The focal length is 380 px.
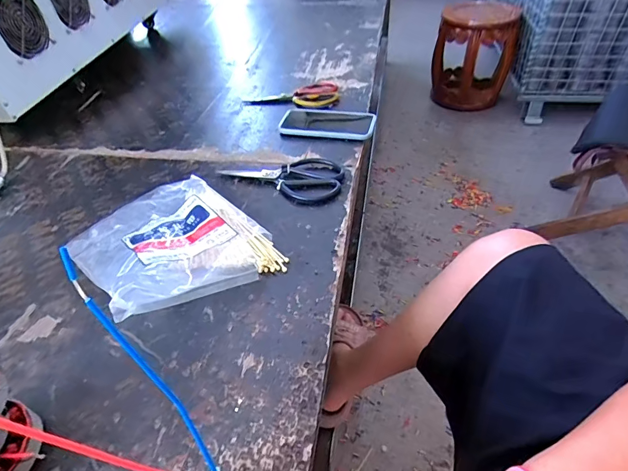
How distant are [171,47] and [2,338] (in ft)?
3.04

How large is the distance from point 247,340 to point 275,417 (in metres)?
0.09

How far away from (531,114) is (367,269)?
1.04m

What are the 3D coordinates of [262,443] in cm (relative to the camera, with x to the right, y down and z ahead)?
(-4.5, 18.0, 32.9)

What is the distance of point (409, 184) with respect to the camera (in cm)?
140.3

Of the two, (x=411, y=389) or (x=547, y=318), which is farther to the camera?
(x=411, y=389)

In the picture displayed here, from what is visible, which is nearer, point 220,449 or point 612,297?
point 220,449

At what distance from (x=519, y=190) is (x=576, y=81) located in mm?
527

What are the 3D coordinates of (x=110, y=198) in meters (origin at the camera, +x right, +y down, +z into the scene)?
(-0.318, -0.058, 0.593)

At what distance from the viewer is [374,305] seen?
106.7 centimetres

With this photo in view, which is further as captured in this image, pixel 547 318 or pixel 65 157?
pixel 65 157

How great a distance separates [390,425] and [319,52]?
903mm

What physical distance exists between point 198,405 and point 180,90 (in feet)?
2.48

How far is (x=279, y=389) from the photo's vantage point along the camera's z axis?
1.187 feet

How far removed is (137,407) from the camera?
361mm

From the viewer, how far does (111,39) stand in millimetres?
947

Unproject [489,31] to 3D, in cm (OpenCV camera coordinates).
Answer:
(67.5, -78.3, 145.6)

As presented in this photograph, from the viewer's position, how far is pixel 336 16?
1162mm

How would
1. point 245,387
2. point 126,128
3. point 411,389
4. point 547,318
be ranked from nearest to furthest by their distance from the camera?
point 245,387 → point 547,318 → point 126,128 → point 411,389

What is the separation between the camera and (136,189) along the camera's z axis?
1.979ft

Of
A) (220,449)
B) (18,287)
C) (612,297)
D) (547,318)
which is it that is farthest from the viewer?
(612,297)

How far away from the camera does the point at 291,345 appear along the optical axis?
392 millimetres

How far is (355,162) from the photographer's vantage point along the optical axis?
0.61m
